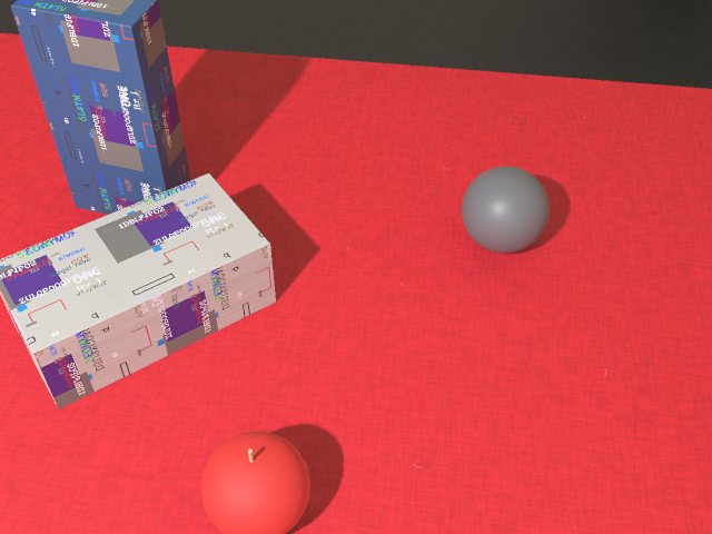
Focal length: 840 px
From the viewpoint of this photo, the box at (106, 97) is 59 cm away.
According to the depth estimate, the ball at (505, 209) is 61 cm from the camera.
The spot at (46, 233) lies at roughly 67 cm from the camera.
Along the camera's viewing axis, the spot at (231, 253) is 57 cm out.
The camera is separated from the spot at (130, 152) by 63 cm.
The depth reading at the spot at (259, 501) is 46 cm.
